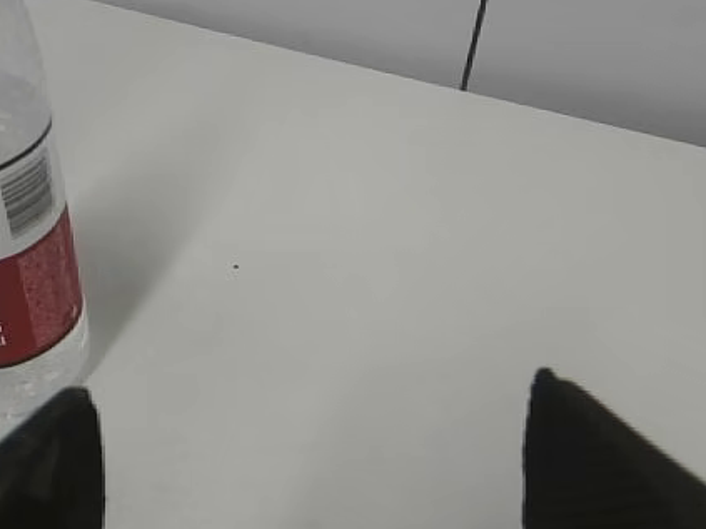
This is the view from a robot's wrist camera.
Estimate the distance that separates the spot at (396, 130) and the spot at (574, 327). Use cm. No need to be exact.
About 18 cm

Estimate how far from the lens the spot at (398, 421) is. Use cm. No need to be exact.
About 35 cm

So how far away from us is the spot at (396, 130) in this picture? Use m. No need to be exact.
About 0.51 m

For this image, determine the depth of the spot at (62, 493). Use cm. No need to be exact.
About 10 cm

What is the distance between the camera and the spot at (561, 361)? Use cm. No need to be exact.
About 38 cm

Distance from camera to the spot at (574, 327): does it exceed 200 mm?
Yes

